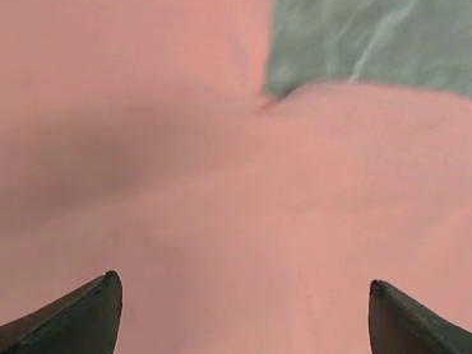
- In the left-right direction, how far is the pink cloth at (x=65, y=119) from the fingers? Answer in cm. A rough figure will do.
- 10 cm left.
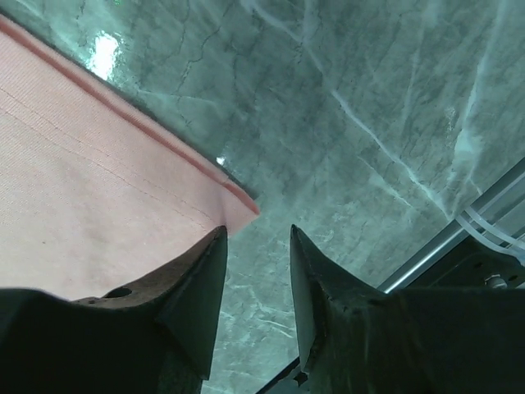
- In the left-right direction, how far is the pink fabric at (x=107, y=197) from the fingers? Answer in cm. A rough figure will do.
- 7 cm left.
